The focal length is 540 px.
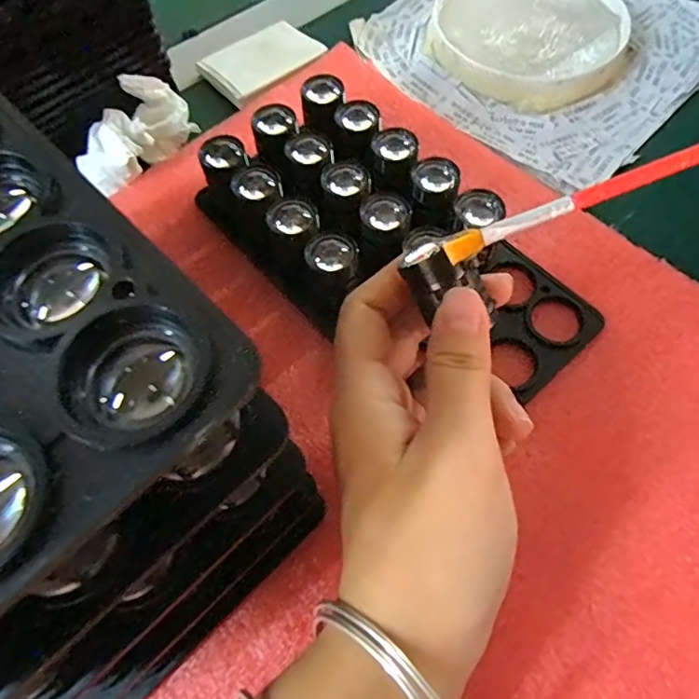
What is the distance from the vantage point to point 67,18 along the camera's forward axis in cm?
27.0

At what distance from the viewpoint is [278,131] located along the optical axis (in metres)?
0.27

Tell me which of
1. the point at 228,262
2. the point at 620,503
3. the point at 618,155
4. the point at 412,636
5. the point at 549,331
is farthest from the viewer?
the point at 618,155

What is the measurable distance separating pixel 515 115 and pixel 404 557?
275 mm

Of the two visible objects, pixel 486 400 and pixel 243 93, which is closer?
pixel 486 400

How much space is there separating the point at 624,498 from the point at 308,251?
164 millimetres

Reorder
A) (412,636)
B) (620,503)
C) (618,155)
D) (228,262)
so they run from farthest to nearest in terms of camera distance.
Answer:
(618,155) > (228,262) > (620,503) > (412,636)

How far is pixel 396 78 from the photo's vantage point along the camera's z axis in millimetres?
342

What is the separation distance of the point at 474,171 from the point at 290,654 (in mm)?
247

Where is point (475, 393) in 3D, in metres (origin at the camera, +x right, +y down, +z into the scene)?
(0.038, 0.013, 0.162)

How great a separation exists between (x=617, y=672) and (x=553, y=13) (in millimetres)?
360

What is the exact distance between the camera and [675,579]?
20.1cm

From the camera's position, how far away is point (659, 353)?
0.798 ft

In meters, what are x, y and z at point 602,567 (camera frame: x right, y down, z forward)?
(0.096, 0.083, 0.205)

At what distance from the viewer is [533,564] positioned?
0.681ft

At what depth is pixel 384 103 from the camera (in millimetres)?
318

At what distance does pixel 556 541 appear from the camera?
0.21 meters

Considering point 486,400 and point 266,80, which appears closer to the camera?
point 486,400

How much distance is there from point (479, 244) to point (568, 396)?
0.10 m

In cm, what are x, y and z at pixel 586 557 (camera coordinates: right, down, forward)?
(9.1, 8.0, 20.7)

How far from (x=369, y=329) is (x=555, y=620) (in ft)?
0.42

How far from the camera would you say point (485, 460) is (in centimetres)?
15.2

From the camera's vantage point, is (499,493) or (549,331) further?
(549,331)
